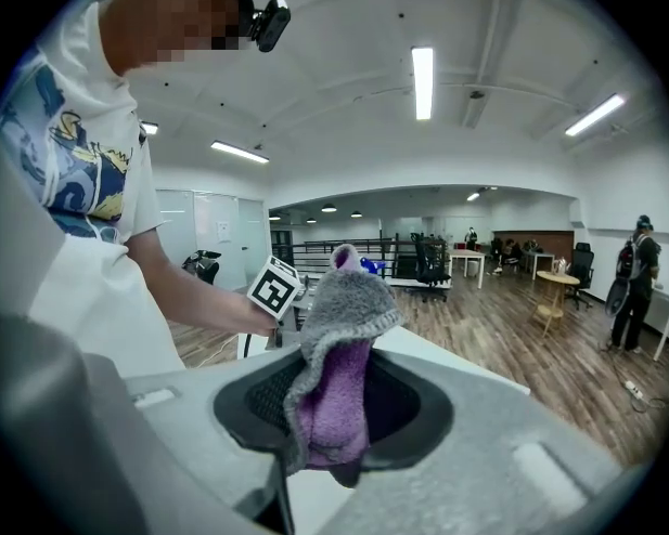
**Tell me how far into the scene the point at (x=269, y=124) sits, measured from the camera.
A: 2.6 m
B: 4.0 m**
A

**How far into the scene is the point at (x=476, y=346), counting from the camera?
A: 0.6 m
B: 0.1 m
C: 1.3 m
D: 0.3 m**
C

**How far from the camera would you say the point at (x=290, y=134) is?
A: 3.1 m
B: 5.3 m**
A

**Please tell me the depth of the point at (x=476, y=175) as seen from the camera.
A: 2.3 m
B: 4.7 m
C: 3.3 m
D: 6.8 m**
A

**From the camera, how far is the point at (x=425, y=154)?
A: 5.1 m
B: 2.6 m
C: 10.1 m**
B

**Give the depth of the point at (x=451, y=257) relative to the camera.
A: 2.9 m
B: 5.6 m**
A

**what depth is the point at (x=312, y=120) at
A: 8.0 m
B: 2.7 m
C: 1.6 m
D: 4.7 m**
B

